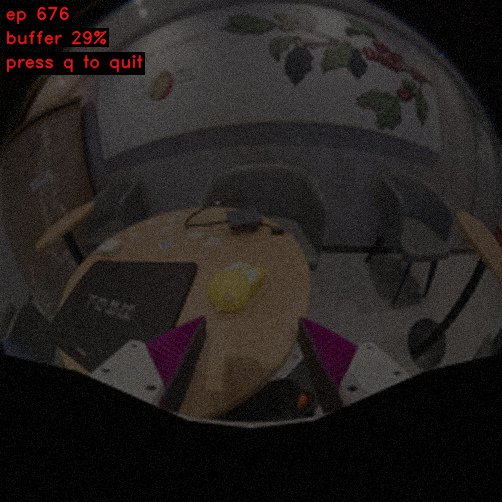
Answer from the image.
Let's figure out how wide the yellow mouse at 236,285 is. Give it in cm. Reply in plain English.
roughly 5.6 centimeters
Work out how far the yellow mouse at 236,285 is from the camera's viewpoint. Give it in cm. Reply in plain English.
The yellow mouse at 236,285 sits about 27.4 centimeters away.
